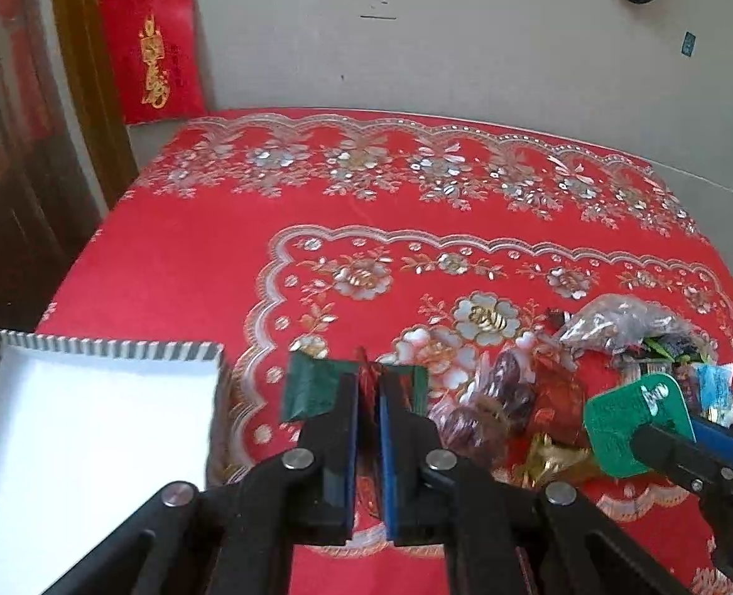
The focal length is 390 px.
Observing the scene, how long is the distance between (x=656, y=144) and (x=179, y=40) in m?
0.876

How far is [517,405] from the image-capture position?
0.221 metres

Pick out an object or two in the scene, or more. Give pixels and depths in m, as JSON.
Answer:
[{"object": "tablecloth", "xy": [218, 263], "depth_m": 0.324}]

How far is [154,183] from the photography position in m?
0.405

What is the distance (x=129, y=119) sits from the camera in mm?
546

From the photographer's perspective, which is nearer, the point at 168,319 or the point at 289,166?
the point at 168,319

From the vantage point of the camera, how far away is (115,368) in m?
0.235

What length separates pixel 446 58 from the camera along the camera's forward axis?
1.631 ft

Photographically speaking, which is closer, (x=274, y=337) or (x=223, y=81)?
(x=274, y=337)

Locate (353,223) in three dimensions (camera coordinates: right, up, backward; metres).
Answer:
(-0.012, 0.071, -0.369)

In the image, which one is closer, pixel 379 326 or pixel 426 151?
pixel 379 326

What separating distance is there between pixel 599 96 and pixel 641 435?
63.0 cm

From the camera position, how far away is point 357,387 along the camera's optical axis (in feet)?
0.365

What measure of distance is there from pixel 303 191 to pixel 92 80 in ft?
1.486

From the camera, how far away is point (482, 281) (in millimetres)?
330

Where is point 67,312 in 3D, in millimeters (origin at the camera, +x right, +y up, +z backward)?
(-271, -16, -273)

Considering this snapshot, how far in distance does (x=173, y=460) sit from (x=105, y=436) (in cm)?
5.8

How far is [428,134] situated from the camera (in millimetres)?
516
